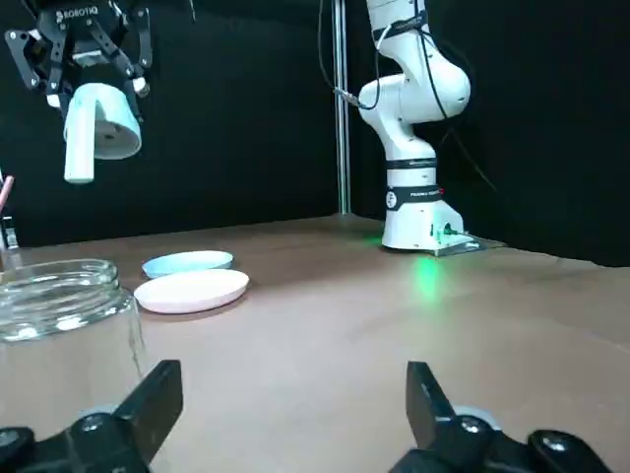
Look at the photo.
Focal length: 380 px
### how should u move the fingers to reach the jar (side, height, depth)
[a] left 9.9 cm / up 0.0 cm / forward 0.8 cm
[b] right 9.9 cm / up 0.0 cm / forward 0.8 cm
[a] left 9.9 cm / up 0.0 cm / forward 0.8 cm

